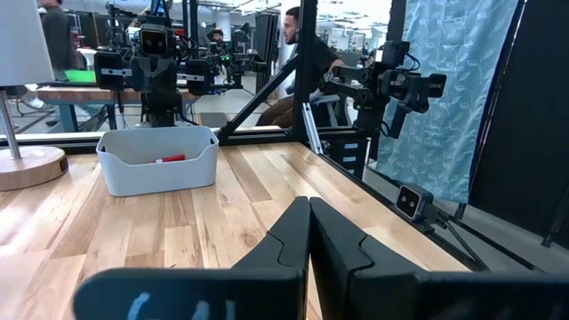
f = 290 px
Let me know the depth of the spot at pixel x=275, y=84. 30.5 inches.
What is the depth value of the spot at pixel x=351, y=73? 38.1 inches.
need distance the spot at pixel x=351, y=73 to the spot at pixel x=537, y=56 62.8 inches.
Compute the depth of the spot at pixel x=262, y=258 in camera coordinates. 2.4 inches.
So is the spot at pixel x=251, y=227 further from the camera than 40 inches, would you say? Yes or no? No.
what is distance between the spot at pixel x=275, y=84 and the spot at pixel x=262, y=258 29.5 inches.
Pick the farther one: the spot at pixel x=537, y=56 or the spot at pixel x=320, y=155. The spot at pixel x=537, y=56.
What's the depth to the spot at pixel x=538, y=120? 70.3 inches.
